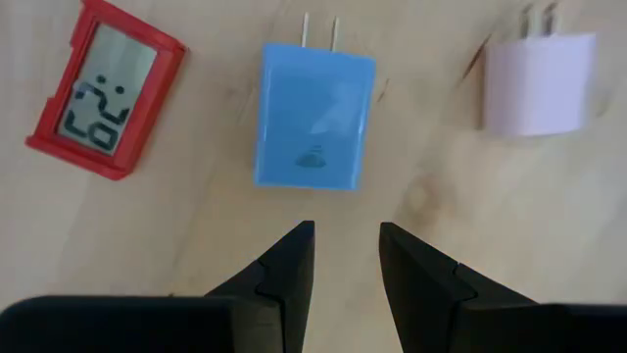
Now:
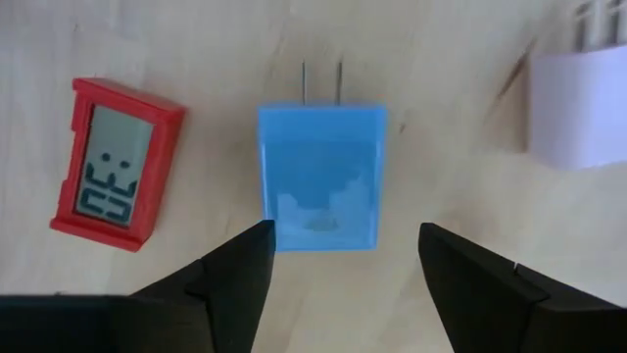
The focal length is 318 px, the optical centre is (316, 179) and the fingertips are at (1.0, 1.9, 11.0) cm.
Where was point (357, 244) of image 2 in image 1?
[339, 184]
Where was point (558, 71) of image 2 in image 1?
[510, 57]
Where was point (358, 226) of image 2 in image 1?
[341, 167]
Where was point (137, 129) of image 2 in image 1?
[139, 55]
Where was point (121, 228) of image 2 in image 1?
[105, 156]
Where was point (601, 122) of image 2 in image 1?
[541, 97]
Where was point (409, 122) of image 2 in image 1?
[387, 91]
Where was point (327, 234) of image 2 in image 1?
[314, 172]
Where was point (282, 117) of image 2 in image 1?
[287, 54]
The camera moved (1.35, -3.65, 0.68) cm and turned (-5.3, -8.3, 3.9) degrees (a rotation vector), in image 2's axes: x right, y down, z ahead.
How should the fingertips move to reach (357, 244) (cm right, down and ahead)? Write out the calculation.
Match in image 1: (339, 184)
Lens distortion: small
Corrected for the turn = (339, 184) rotated by (5.3, 8.3, -3.9) degrees = (386, 151)
Parallax in y = 151 - 244 = -93 px
Pixels from centre = 151 - 179 = -28 px
Depth = (focal length × move down - pixels from centre × move ahead) / parallax = (318 × (-3.65) - (-28) × 0.68) / (-93) = (-1160.7 - (-19.04)) / (-93) = -1141.66 / (-93) = 12.3 cm
Right of the camera = (x - centre x) × depth / focal length = (357 - 316) × 12.3 / 318 = 1.6 cm
Down from the camera = (y - centre y) × depth / focal length = (244 - 179) × 12.3 / 318 = 2.5 cm
From the fingertips = (right, down, depth) - fingertips = (1.6, 2.5, 12.3) - (1.0, 1.9, 11.0) = (0.6, 0.6, 1.3) cm
Between the fingers? maybe
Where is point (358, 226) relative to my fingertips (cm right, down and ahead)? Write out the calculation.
Match in image 1: (341, 167)
Lens distortion: small
Corrected for the turn = (341, 167) rotated by (5.3, 8.3, -3.9) degrees = (387, 133)
Parallax in y = 133 - 226 = -93 px
Pixels from centre = 133 - 179 = -46 px
Depth = (focal length × move down - pixels from centre × move ahead) / parallax = (318 × (-3.65) - (-46) × 0.68) / (-93) = (-1160.7 - (-31.28)) / (-93) = -1129.42 / (-93) = 12.1 cm
Right of the camera = (x - centre x) × depth / focal length = (358 - 316) × 12.1 / 318 = 1.6 cm
Down from the camera = (y - centre y) × depth / focal length = (226 - 179) × 12.1 / 318 = 1.8 cm
From the fingertips = (right, down, depth) - fingertips = (1.6, 1.8, 12.1) - (1.0, 1.9, 11.0) = (0.6, -0.1, 1.1) cm
Between the fingers? maybe
